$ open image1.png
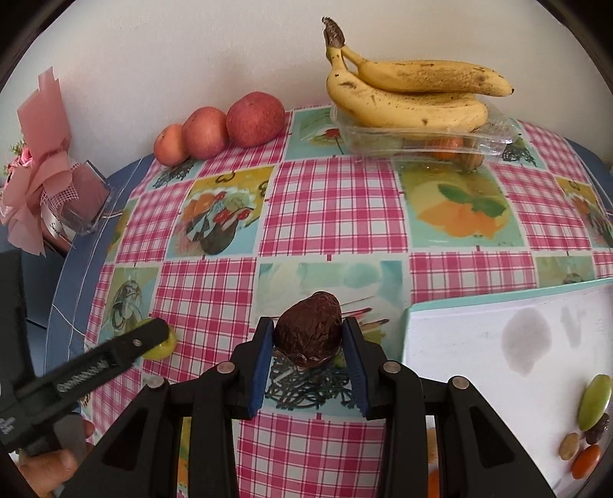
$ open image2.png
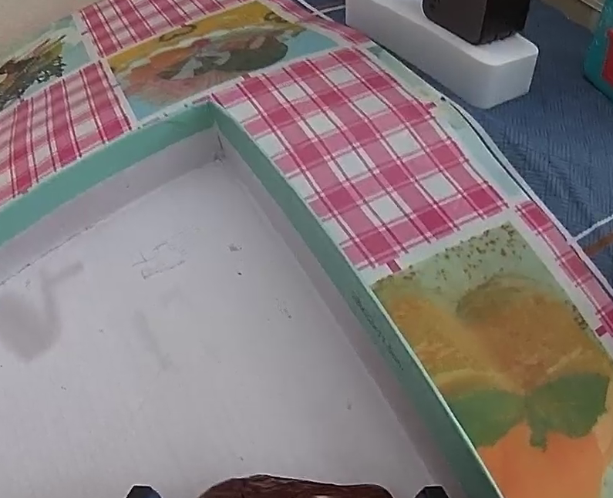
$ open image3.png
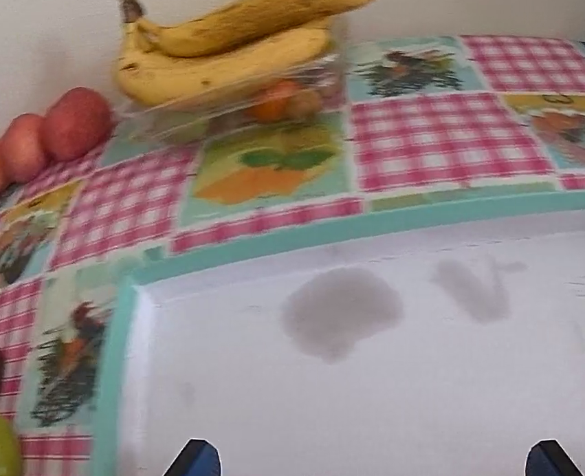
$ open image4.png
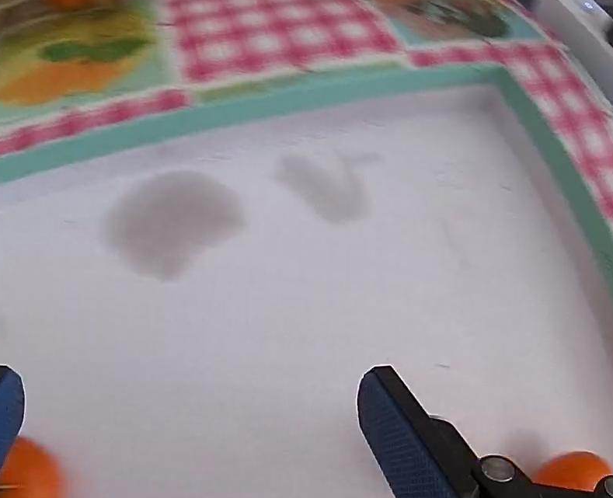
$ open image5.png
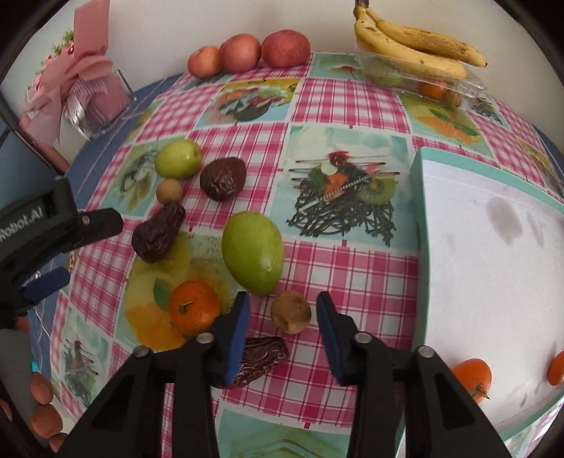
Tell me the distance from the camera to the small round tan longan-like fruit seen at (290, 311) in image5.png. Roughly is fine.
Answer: 5 inches
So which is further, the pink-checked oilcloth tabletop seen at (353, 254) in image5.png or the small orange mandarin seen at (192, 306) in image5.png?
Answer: The pink-checked oilcloth tabletop
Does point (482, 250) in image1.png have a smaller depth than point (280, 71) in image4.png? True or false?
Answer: True
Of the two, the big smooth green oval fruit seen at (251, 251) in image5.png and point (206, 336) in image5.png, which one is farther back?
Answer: The big smooth green oval fruit seen at (251, 251) in image5.png
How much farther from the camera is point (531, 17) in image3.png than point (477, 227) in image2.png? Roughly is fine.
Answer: 7 inches
